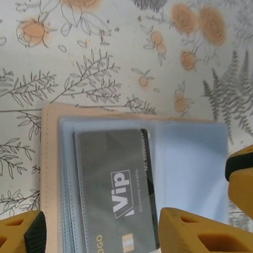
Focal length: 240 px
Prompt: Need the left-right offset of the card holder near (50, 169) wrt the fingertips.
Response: 3.2 cm left.

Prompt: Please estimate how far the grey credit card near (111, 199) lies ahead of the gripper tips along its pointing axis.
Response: 5.4 cm.

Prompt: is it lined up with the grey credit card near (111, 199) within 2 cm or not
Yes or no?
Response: No.

